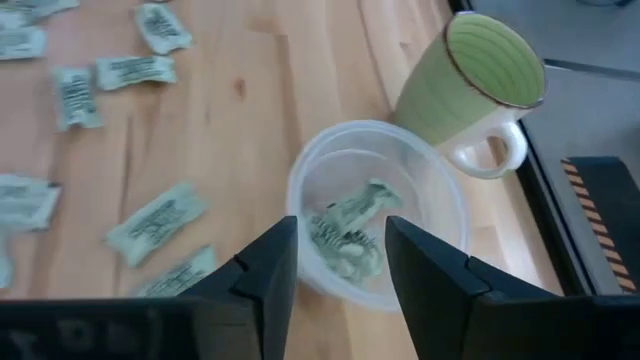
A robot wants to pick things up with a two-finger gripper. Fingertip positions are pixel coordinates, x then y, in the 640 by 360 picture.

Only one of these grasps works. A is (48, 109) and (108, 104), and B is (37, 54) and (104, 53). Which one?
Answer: A

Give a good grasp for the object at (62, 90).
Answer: [[42, 102], [112, 95]]

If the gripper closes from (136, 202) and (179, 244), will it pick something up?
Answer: Yes

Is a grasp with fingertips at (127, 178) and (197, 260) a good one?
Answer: No

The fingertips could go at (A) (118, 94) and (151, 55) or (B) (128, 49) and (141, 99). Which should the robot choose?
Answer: B

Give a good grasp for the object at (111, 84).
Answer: [[130, 51], [141, 97]]

